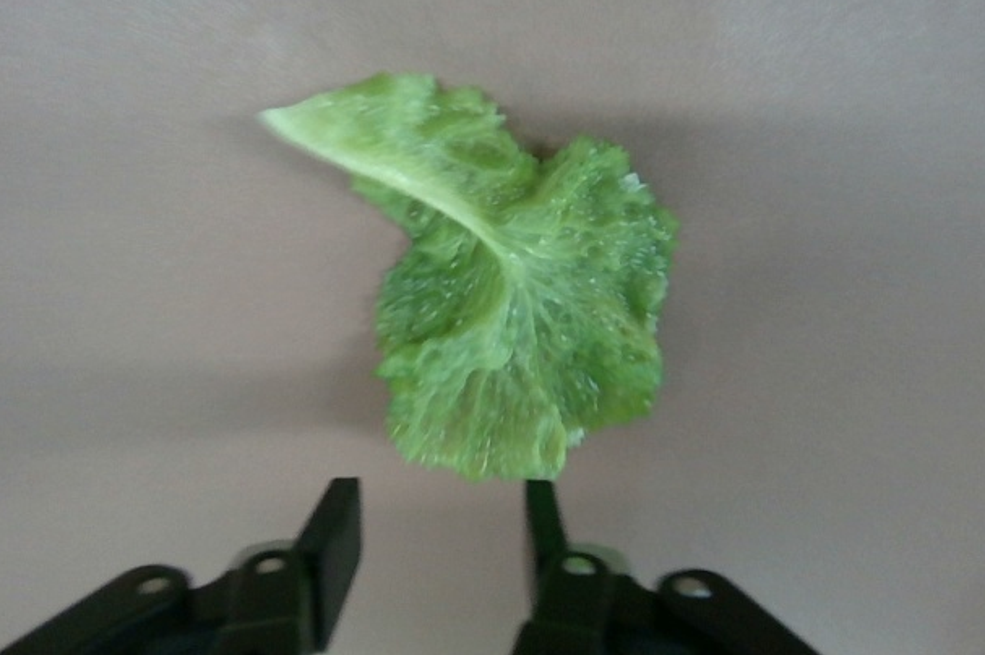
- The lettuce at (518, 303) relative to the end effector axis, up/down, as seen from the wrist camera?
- 0.055 meters up
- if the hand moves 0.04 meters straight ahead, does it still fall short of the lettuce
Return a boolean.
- true
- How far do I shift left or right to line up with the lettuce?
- 0.024 meters to the right
